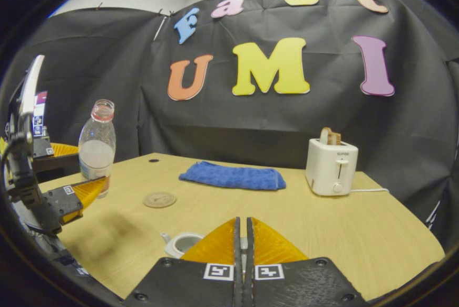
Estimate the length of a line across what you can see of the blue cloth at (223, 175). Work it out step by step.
Actual size: about 35.3 cm
Edge pixels: (186, 171), (284, 182)
Size in pixels = sqrt((284 - 186)^2 + (182 - 171)^2) = 99 px
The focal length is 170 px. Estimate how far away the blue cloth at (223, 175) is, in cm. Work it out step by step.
Depth = focal length * actual size / size in pixels = 170 * 35.3 / 99 = 60.6 cm
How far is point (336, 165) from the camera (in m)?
0.431
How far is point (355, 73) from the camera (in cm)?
51.9
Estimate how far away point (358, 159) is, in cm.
63.4
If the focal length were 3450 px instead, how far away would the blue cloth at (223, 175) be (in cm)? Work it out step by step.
Depth = focal length * actual size / size in pixels = 3450 * 35.3 / 99 = 1230.2 cm
